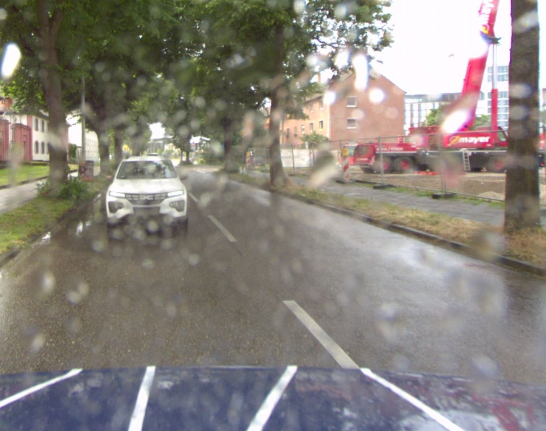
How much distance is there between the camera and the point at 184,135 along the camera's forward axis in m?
66.7

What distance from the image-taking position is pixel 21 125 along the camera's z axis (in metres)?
41.5

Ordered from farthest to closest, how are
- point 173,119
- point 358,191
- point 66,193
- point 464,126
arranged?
point 173,119 → point 464,126 → point 358,191 → point 66,193

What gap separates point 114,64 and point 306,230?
1809 centimetres

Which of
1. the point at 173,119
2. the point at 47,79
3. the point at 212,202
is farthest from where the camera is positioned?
the point at 173,119

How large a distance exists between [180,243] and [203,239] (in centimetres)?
51

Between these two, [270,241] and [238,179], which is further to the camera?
[238,179]

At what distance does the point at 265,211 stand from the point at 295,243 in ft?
13.4

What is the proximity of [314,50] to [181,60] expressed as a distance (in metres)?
15.8

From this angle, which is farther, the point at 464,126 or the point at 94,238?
the point at 464,126

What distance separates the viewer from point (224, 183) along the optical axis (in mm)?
22688

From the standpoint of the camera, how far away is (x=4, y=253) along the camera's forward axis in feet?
19.2

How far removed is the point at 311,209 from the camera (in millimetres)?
13425

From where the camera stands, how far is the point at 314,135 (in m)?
55.3

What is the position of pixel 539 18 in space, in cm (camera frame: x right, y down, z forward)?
(369, -289, 704)

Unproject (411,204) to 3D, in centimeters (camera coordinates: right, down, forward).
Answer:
(381, -40, 1396)

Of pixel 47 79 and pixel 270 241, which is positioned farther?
pixel 47 79

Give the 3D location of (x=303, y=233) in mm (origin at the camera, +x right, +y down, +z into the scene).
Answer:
(534, 351, 9341)

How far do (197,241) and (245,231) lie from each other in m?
1.44

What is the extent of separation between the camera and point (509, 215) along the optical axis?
7561mm

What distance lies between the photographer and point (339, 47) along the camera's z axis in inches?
789

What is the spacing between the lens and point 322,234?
9.46 m

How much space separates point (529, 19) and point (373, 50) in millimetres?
12458
